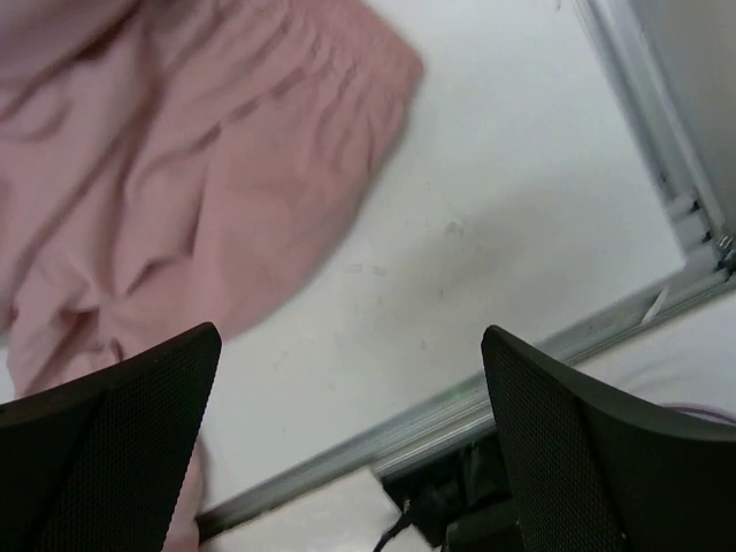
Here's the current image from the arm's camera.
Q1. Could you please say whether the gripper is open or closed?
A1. The gripper is open.

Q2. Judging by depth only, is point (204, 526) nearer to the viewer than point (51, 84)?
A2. no

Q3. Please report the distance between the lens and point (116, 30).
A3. Approximately 0.278 metres.

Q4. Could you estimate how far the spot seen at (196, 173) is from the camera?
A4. The spot seen at (196, 173) sits about 0.326 metres away.

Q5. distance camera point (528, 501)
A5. About 0.108 metres from the camera.

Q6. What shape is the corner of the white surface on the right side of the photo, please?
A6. It is an angular corner, close to a right angle.

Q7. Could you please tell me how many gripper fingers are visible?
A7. Two

